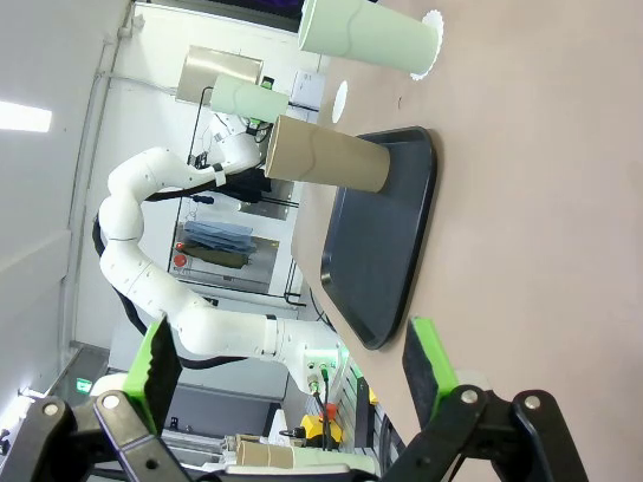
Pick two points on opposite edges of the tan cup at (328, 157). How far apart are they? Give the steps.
Actual size: about 6.9 cm
Endpoints: (325, 183), (332, 130)
Apparent size = sqrt((332 - 325)^2 + (183 - 130)^2) = 53 px
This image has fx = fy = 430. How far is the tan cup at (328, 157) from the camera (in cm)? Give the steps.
Distance from the camera = focal length * actual size / apparent size = 430 * 6.9 / 53 = 56.0 cm
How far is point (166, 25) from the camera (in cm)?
412.1
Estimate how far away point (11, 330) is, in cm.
284.2
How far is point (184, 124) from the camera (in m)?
4.208
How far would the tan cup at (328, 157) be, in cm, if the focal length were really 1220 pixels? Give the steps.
Distance from the camera = focal length * actual size / apparent size = 1220 * 6.9 / 53 = 158.8 cm
